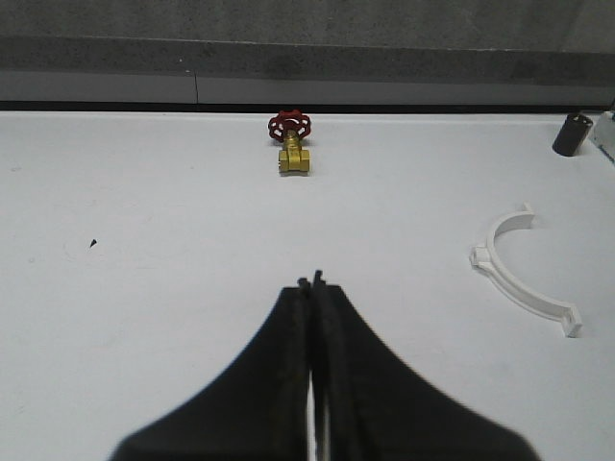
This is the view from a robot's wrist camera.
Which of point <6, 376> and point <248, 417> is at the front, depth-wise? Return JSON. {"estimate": "point <248, 417>"}
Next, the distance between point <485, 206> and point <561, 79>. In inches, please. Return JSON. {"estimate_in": 10.1}
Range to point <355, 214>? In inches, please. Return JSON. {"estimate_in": 19.6}
